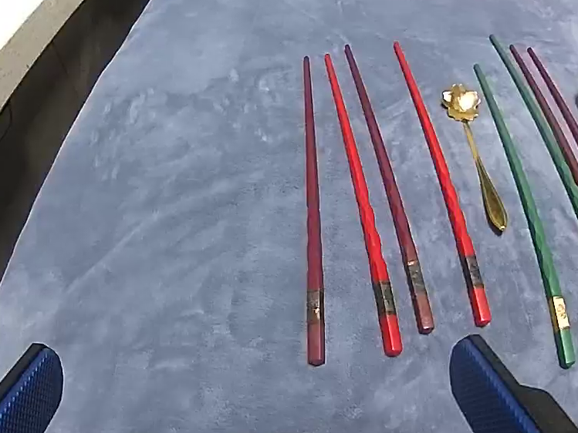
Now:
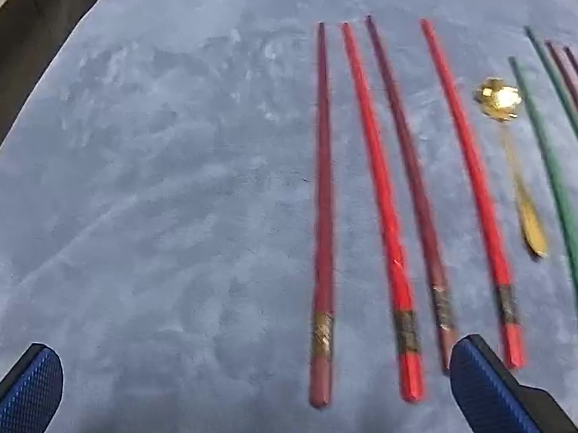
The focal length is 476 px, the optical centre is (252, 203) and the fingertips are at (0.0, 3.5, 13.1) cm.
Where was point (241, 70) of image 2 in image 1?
[240, 104]
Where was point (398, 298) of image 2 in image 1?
[377, 273]
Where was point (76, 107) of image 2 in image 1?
[104, 146]
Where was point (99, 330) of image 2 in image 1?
[134, 320]
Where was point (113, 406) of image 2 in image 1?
[148, 378]
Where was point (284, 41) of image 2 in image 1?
[275, 76]
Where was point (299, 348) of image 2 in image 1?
[297, 319]
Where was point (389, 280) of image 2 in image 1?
[369, 260]
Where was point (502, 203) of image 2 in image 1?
[466, 189]
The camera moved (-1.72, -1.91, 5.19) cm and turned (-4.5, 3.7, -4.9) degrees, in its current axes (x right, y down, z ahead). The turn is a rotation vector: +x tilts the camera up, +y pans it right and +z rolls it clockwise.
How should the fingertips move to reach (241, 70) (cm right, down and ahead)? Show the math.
In image 1: (240, 104)
Lens distortion: small
With the camera's turn undone = (240, 104) rotated by (4.5, -3.7, 4.9) degrees = (219, 62)
Disparity in x = 219 - 241 = -22 px
Pixels from centre = 219 - 252 = -33 px
Depth = (focal length * move right - pixels from centre * move ahead) / disparity = (476 * (-1.72) - (-33) * 5.19) / (-22) = (-818.72 - (-171.27)) / (-22) = -647.45 / (-22) = 29.4 cm
Right of the camera: about -0.7 cm
Down from the camera: about -8.5 cm
Offset = (right, down, depth) - fingertips = (-0.7, -8.5, 29.4) - (0.0, 3.5, 13.1) = (-0.7, -12.0, 16.3) cm
Is that point where the fingertips would close? no
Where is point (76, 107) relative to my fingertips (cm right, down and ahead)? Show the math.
In image 1: (104, 146)
Lens distortion: too large to triangulate
Depth: about 27.8 cm
Right of the camera: about -11.0 cm
Down from the camera: about -6.0 cm
Offset = (right, down, depth) - fingertips = (-11.0, -6.0, 27.8) - (0.0, 3.5, 13.1) = (-11.0, -9.5, 14.7) cm
Is that point where the fingertips would close? no
